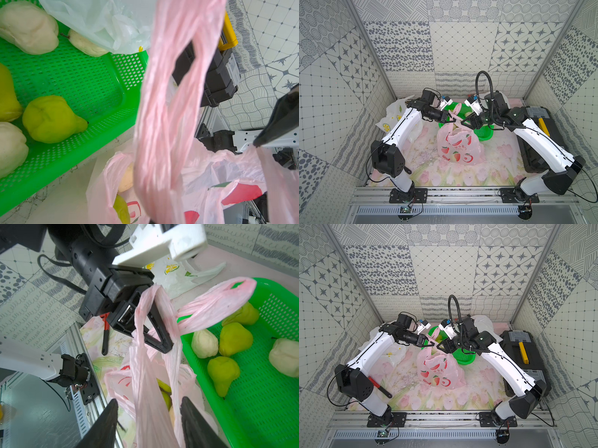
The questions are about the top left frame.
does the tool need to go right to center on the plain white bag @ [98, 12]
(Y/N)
N
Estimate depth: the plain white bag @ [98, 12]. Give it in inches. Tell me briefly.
Roughly 10.1 inches from the viewpoint.
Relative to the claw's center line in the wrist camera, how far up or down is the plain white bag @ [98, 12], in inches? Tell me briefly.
Roughly 4.5 inches up.
